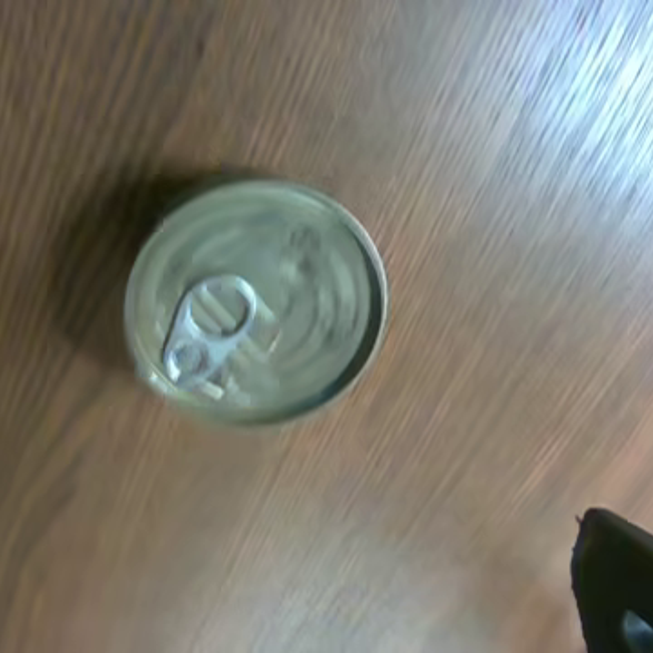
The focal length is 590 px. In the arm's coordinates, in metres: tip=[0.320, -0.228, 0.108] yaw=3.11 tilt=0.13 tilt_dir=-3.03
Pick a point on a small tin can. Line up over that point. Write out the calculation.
Small tin can: at (256, 291)
Spot straight below the gripper: (237, 327)
Gap right in the image ≈ 0.006 m
Gap up in the image ≈ 0.010 m
Image right, in the arm's axes = (cos(yaw), sin(yaw)) = (cos(3.11), sin(3.11)) = (-1.000, 0.032)
Image up, in the arm's axes = (-sin(yaw), cos(yaw)) = (-0.032, -1.000)
Move = gap right · image right + gap up · image up = 0.006 · (-1.000, 0.032) + 0.010 · (-0.032, -1.000) = (-0.006, -0.010) m
New position = tip + move = (0.320, -0.228) + (-0.006, -0.010) = (0.314, -0.238) m
Distance to move = √((-0.006)² + (-0.010)²) = 0.012 m
Lined up before moving (within 0.02 m)? 0.012 < 0.02, so yes
